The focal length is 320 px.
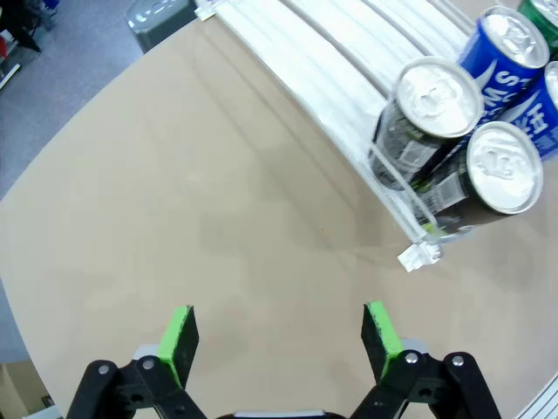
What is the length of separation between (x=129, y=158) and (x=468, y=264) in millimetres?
353

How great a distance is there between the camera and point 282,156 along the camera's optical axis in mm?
284

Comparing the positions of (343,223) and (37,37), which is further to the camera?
(37,37)

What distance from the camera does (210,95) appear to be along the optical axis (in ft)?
1.003

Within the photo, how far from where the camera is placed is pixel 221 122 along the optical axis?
0.978 ft

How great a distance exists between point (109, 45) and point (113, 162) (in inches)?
67.66

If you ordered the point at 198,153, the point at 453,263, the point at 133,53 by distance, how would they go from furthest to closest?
the point at 133,53 > the point at 198,153 > the point at 453,263

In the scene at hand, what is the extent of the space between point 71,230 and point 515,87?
42.9 centimetres

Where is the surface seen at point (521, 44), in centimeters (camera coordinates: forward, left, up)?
(12.9, -14.7, 10.2)

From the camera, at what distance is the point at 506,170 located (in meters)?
0.136

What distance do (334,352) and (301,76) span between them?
0.259 metres

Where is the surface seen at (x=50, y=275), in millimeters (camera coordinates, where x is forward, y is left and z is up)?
(299, 273, -75)

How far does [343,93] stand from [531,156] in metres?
0.187

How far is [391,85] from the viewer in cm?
27.7

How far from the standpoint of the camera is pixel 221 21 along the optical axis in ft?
1.062

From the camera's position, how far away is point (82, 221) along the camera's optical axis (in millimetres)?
303

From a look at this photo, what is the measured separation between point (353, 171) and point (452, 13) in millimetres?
253

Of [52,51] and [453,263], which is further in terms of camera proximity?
[52,51]

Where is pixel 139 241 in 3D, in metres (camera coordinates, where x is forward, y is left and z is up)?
(0.289, 0.138, -0.029)

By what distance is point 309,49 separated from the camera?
0.296 meters

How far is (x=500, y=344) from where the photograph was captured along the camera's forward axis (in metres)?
0.228

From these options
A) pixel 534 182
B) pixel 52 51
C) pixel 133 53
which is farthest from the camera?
pixel 52 51

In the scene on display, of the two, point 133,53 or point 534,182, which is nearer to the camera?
point 534,182
